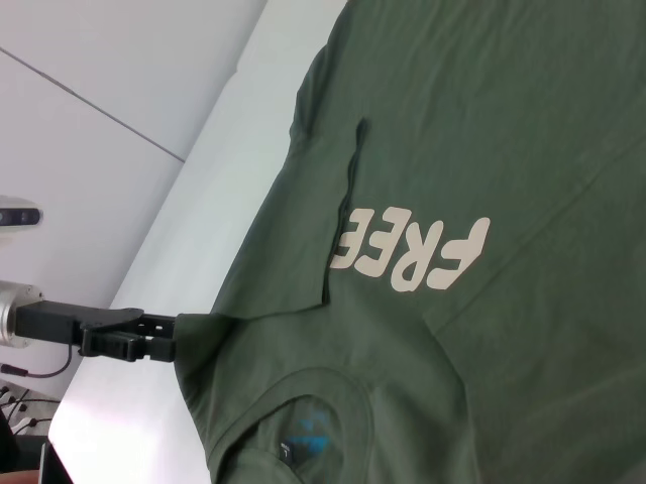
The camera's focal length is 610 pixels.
1. distance from camera to the surface at [371, 311]?
Roughly 414mm.
2. How far is the surface at [420, 154] from where the picture was taken?
Roughly 465mm.
3. Along the viewing direction, how far away is the pale wall near [90, 111]?
Roughly 921mm.
4. The surface at [30, 133] vs the surface at [398, 179], which is nearer the lens?
The surface at [398, 179].
5. Compute the depth of the surface at [303, 238] in camera coordinates.
Roughly 536mm.
6. I need the depth offset of the surface at [166, 256] relative to the surface at [311, 260], please.
Roughly 313mm.
